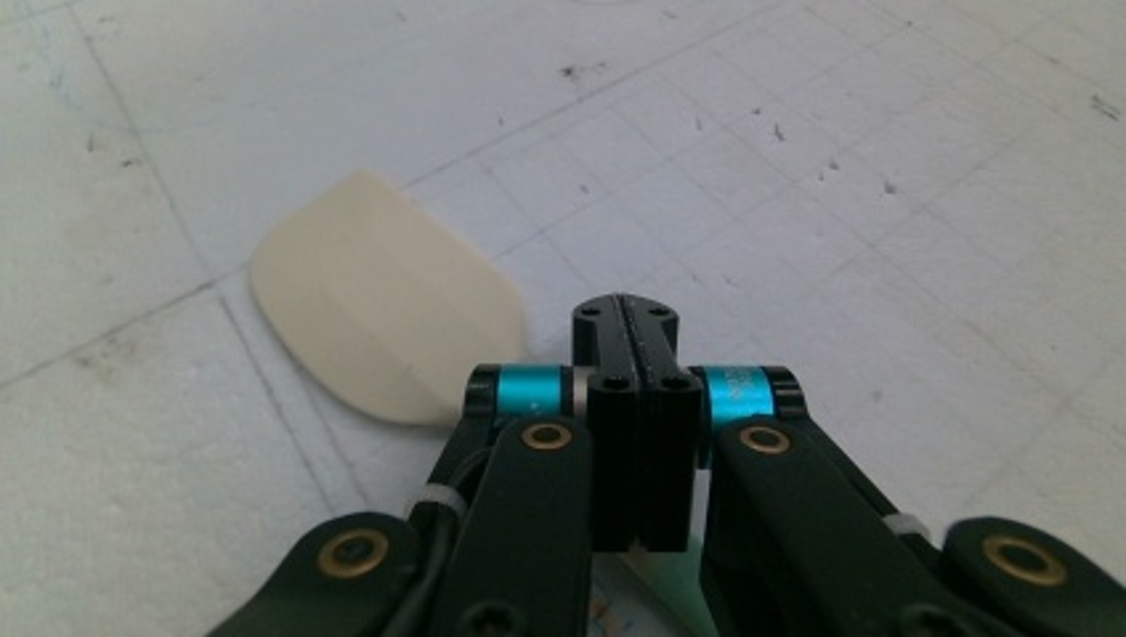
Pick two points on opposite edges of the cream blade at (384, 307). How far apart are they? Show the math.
Actual size ≈ 4.3 cm
Endpoints: (318, 381), (451, 233)
Size in pixels = √((451 − 318)² + (381 − 233)²) = 199 px
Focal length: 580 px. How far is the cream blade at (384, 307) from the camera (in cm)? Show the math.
Distance = focal length × actual size / size in pixels = 580 × 4.3 / 199 = 12.5 cm
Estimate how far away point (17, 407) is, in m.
0.11
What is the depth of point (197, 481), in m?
0.10
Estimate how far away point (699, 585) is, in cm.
8.2
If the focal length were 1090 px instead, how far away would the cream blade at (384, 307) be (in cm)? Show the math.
Distance = focal length × actual size / size in pixels = 1090 × 4.3 / 199 = 23.6 cm
